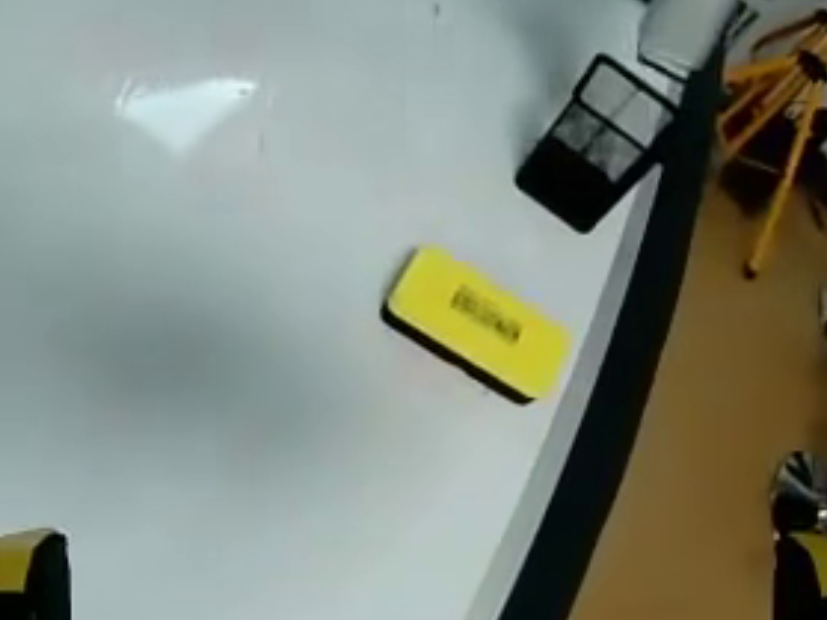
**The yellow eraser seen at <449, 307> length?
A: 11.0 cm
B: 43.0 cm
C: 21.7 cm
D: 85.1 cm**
A

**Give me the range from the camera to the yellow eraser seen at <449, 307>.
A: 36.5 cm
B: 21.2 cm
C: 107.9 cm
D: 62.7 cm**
A

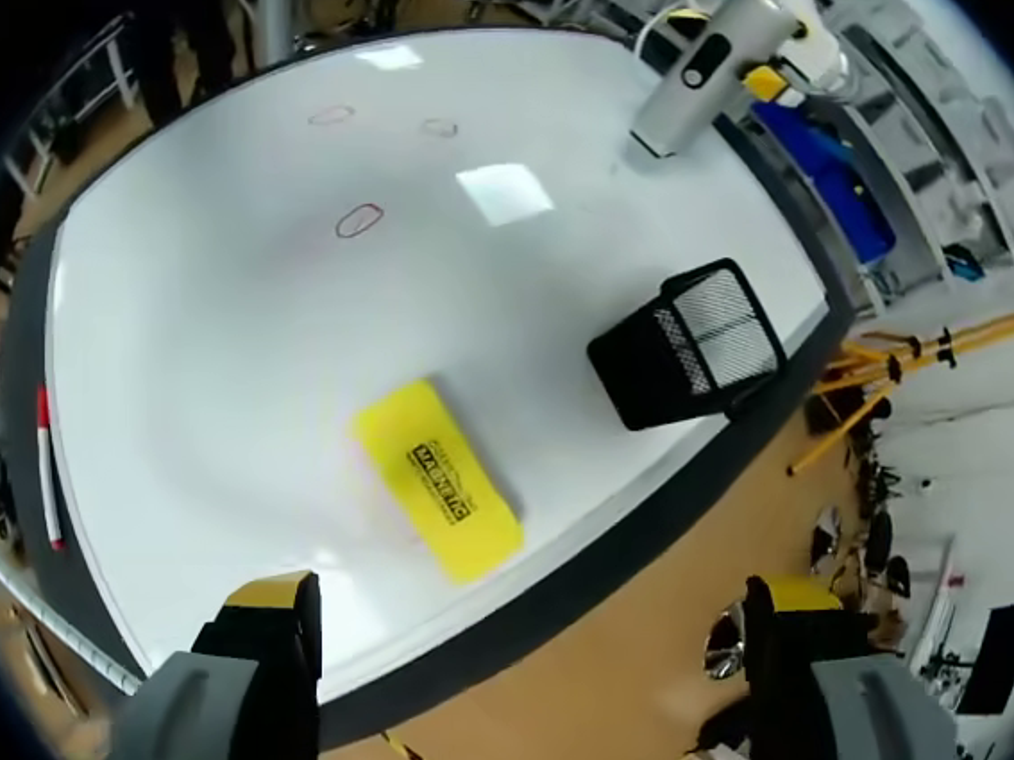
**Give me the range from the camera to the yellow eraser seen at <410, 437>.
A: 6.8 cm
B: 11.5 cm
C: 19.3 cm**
C

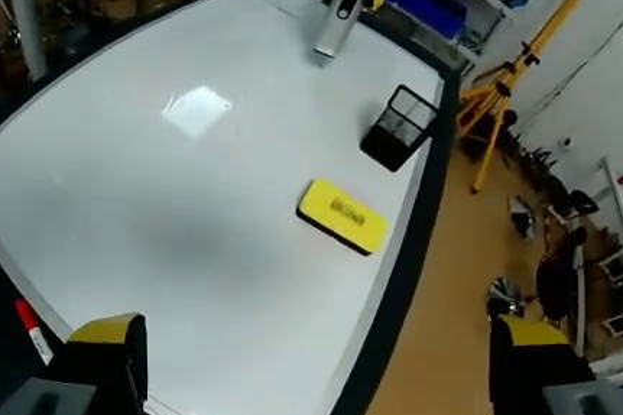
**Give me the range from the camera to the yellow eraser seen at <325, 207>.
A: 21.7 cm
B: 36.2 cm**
B

